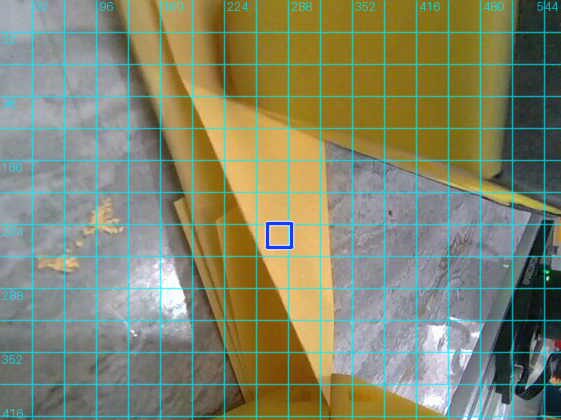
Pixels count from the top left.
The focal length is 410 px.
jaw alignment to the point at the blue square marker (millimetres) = left: 9; up: 40
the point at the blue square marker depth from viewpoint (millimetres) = 76
